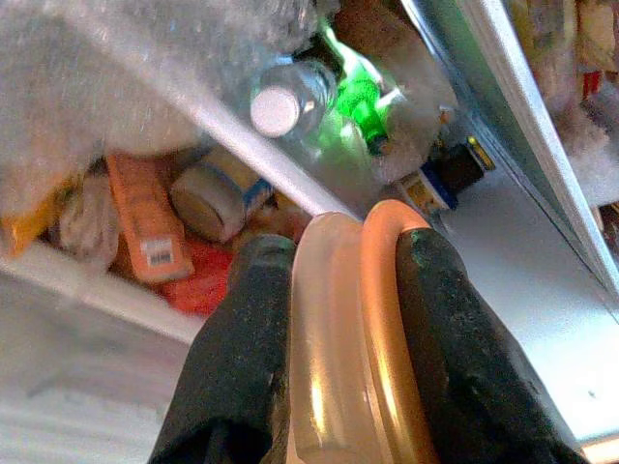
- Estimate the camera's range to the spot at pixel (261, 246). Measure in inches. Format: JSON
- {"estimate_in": 3.5}
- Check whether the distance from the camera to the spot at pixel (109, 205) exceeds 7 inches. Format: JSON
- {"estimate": true}
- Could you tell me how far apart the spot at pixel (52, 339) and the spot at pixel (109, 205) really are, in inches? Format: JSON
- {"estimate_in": 6.7}
